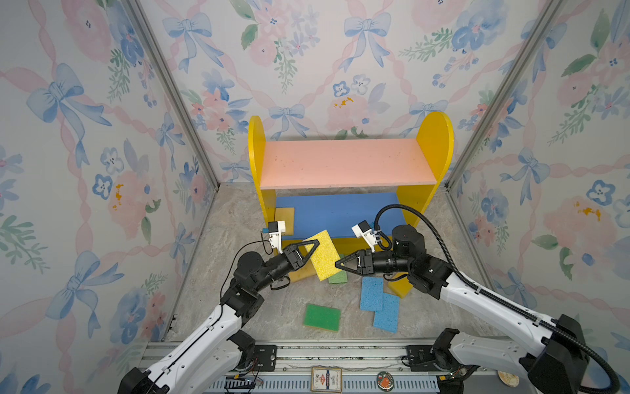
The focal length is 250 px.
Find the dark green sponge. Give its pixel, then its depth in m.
(324, 317), 0.821 m
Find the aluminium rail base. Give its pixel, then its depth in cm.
(368, 366), 74.5 cm
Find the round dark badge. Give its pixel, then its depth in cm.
(385, 381), 71.2 cm
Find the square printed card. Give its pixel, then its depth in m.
(324, 380), 0.704 m
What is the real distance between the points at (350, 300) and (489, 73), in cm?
93.9
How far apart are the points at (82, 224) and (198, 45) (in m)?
0.64
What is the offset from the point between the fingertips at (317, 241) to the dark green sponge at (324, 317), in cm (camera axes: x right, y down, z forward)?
2.3, 27.1, 13.0
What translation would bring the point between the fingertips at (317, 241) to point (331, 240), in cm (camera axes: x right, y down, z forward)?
4.0, -0.4, -0.4
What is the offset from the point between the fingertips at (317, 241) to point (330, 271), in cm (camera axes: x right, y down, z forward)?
3.6, 7.5, -3.0
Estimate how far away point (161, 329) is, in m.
0.85
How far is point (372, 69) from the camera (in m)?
0.86
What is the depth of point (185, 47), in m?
0.80
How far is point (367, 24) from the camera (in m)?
0.77
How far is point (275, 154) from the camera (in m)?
0.76
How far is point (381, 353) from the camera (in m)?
0.78
